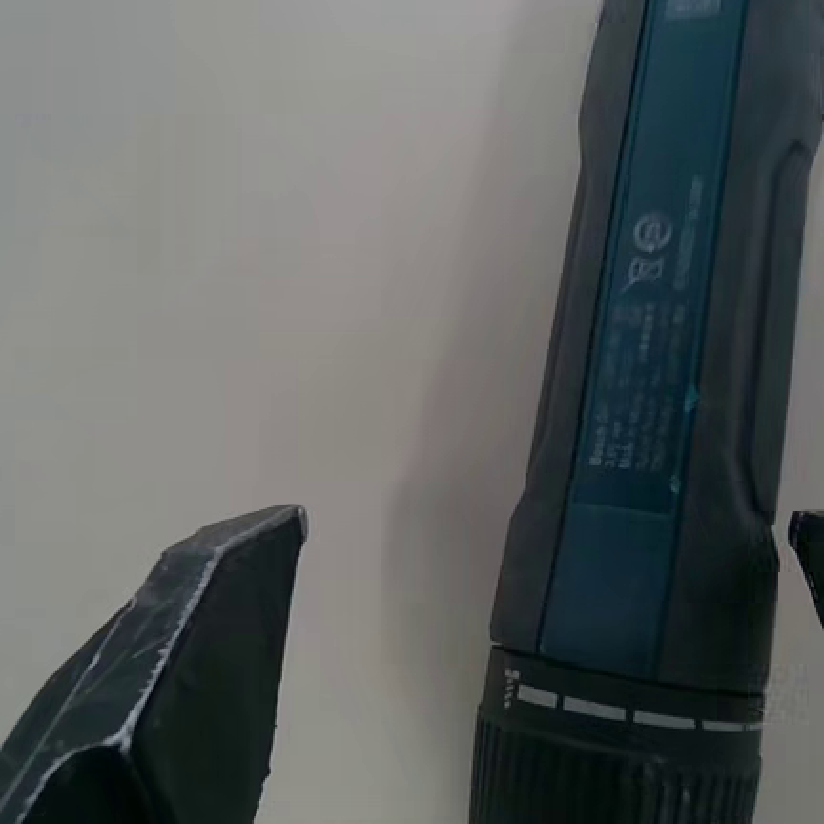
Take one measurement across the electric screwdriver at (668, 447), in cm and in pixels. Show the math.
Real size ≈ 3.3 cm
Opposite edges: (534, 433), (781, 459)
Apparent size = √((781 − 534)² + (459 − 433)²) = 248 px
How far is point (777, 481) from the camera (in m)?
0.10
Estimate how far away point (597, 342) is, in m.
0.10
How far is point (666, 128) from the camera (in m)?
0.10
